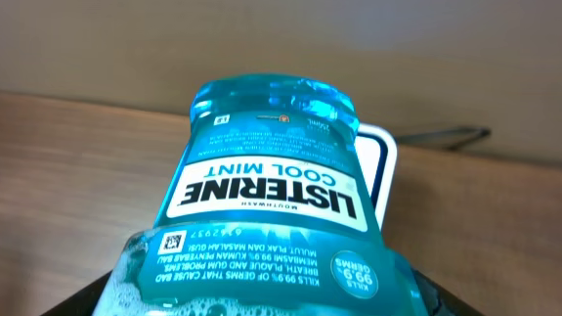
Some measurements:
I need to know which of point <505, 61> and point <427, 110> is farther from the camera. point <427, 110>
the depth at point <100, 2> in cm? about 32.8 centimetres
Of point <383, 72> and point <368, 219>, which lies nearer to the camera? point <368, 219>
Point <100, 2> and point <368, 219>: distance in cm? about 37.1 centimetres
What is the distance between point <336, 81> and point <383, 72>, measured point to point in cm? about 4.8 centimetres
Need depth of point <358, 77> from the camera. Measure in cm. about 32.3 centimetres
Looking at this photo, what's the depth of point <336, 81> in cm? about 33.6 centimetres
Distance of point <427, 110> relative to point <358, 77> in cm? about 8.1 centimetres
